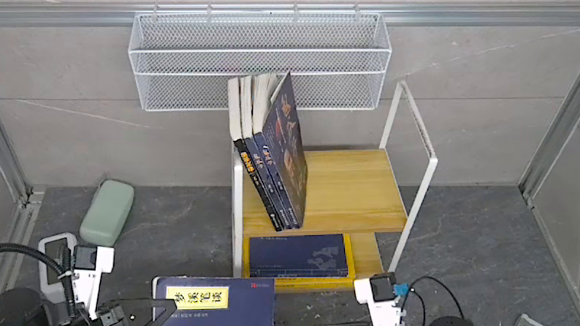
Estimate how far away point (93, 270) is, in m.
0.655
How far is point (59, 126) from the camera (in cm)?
114.6
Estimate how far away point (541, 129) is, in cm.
115.6
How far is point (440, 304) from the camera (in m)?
1.038
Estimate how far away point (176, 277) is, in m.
0.709
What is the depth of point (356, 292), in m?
0.662
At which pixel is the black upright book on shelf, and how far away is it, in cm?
(234, 95), 79.1 cm
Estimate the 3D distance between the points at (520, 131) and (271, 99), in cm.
68.9
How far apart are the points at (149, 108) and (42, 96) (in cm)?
27.7
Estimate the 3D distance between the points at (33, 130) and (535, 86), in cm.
105.0
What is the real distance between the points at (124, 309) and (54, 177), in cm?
68.7
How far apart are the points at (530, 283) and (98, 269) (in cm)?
86.6
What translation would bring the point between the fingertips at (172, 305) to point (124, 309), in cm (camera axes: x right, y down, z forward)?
-5.1, -0.1, -5.1
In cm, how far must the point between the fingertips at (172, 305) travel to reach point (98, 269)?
11.1
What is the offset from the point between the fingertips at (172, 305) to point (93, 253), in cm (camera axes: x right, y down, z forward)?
-8.9, -7.1, -5.3
